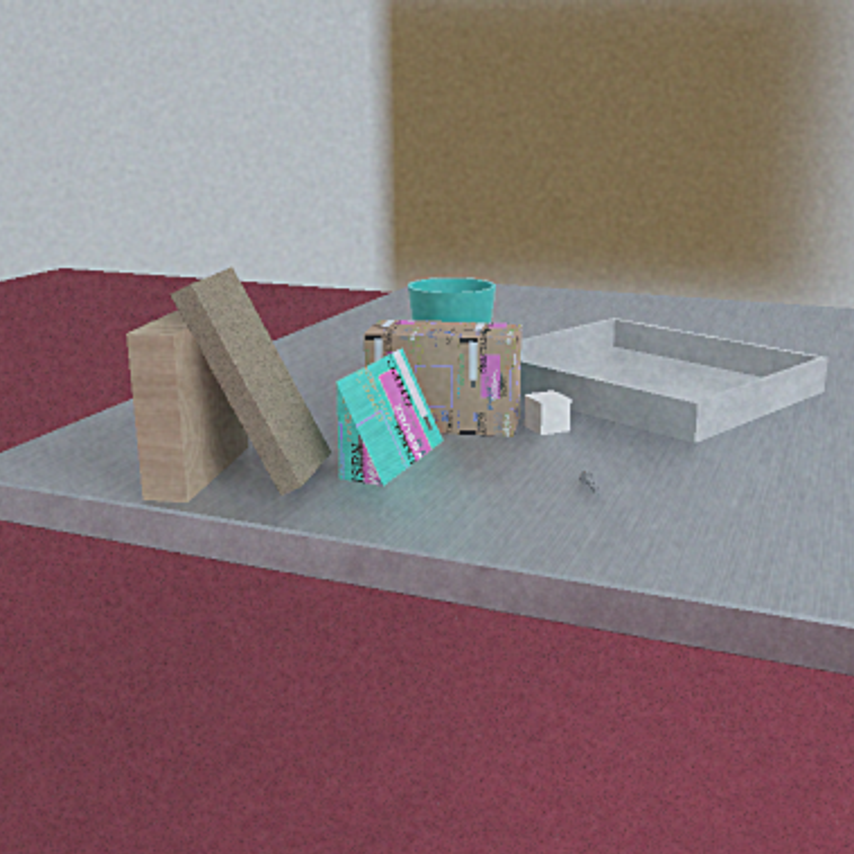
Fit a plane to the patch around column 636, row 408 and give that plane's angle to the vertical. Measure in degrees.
Approx. 0 deg
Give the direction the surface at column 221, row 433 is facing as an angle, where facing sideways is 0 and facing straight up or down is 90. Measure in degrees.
Approx. 0 deg
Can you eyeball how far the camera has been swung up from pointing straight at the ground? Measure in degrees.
Approx. 72 deg
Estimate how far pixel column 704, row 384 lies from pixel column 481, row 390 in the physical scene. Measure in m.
Approx. 0.249 m
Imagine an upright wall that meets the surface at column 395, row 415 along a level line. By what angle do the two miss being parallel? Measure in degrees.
Approx. 26 deg
